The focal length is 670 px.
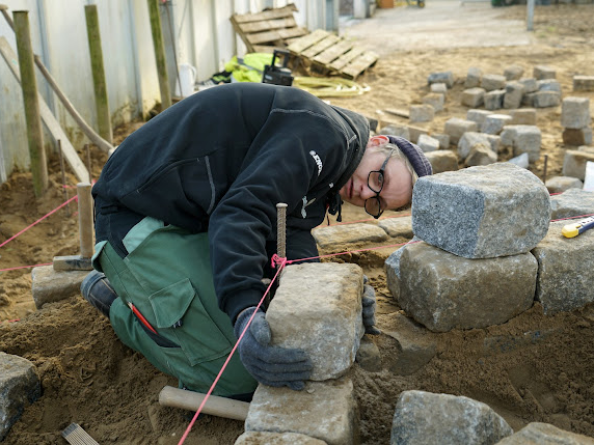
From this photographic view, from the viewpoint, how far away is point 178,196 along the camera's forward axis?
2.91 metres

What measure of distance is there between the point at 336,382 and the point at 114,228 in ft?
4.16

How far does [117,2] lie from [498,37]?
33.9 feet

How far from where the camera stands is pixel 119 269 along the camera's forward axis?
3.12m

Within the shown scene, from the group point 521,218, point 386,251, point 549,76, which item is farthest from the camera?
point 549,76

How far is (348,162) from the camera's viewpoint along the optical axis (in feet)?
10.4

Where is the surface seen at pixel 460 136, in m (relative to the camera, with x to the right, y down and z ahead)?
(2.00, -1.05, 8.23)

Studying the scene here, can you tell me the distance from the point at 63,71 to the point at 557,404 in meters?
6.00

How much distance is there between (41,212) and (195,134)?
3480 mm

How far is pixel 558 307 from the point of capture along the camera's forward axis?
10.3 feet

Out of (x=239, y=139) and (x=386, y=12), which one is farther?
(x=386, y=12)

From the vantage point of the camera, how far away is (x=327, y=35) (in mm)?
13799

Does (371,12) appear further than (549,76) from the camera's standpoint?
Yes

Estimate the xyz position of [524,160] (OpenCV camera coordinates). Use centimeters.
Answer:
(243, -66, 717)

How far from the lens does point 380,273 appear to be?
3.97 meters

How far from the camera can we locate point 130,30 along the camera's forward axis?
8.68 meters

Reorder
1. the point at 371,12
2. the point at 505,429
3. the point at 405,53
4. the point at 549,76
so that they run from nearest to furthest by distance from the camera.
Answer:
1. the point at 505,429
2. the point at 549,76
3. the point at 405,53
4. the point at 371,12

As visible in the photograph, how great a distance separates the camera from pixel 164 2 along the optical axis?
31.6ft

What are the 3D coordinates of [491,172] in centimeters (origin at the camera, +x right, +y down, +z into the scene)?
(90, -23, 311)

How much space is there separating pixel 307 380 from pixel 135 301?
98 centimetres

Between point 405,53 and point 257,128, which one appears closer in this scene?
point 257,128

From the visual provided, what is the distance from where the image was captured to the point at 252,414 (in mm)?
2412

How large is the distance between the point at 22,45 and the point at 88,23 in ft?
4.26
